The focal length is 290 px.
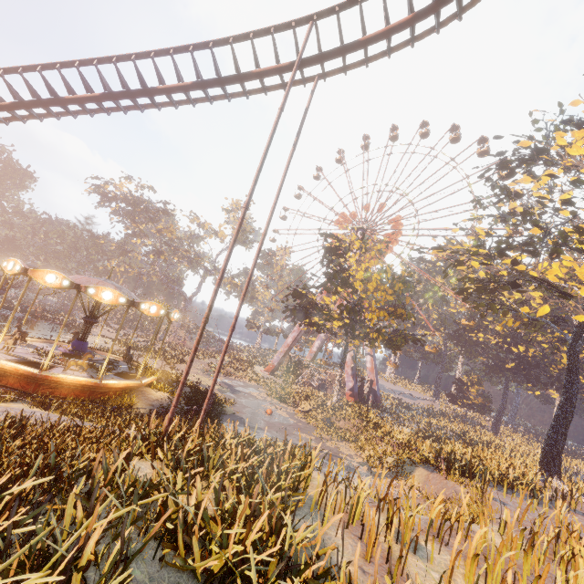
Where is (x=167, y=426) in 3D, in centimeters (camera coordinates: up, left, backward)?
(-392, 363, -850)

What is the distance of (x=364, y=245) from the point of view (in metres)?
31.3

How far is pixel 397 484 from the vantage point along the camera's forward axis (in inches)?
597

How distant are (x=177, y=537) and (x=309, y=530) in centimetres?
226

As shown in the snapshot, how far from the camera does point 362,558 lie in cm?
616

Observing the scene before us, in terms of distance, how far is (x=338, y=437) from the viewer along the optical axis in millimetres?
21953

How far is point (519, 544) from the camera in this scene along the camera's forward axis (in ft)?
27.0

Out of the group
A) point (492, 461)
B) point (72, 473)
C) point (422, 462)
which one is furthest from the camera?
point (492, 461)

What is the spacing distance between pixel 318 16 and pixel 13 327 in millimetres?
30783

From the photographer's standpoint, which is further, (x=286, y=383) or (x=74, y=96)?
(x=286, y=383)

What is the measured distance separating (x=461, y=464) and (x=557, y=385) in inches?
1531

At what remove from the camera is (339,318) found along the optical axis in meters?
28.3

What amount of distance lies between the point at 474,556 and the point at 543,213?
1123 inches

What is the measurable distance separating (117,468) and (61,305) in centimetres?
5887

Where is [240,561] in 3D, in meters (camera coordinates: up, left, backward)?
(-4.17, 0.80, -4.52)

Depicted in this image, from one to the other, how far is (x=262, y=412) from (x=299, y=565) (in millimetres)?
19571

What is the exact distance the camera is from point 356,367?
129 ft

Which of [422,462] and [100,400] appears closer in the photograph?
[100,400]

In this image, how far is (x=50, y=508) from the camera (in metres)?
4.07

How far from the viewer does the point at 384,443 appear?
20578mm

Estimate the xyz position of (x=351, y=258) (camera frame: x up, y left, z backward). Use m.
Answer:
(3.44, -6.18, -30.19)

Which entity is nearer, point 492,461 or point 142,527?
point 142,527

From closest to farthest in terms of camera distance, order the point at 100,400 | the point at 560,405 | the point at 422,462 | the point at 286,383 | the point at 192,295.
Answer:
1. the point at 100,400
2. the point at 422,462
3. the point at 560,405
4. the point at 286,383
5. the point at 192,295
